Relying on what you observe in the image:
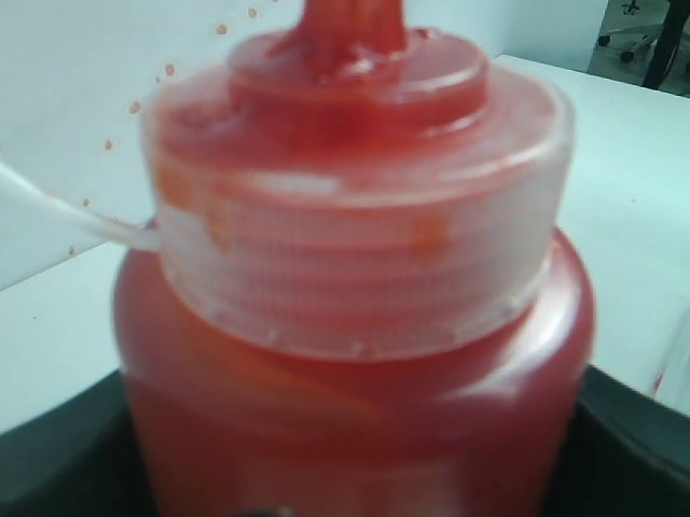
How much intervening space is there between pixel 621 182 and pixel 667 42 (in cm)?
98.3

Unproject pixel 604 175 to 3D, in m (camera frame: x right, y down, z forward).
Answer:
(0.213, -0.049, 0.437)

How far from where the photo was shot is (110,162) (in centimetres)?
29.6

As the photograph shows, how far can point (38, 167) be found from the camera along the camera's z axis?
0.261 meters

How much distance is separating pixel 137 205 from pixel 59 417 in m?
0.264

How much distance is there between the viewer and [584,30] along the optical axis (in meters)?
0.682

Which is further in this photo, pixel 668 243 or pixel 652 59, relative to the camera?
pixel 652 59

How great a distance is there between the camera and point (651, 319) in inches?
11.68

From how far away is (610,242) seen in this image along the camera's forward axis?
1.170 feet

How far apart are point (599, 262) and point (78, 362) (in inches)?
11.87

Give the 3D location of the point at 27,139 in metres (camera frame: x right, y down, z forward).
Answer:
(-0.147, -0.044, 0.249)

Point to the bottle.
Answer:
(356,357)

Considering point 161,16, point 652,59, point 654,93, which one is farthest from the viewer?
point 652,59

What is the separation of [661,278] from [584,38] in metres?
0.469

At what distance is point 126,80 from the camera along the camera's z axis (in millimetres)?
278

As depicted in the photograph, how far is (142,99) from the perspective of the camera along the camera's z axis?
0.293 metres

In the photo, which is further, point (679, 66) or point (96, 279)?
point (679, 66)

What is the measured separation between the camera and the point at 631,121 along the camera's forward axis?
536 mm
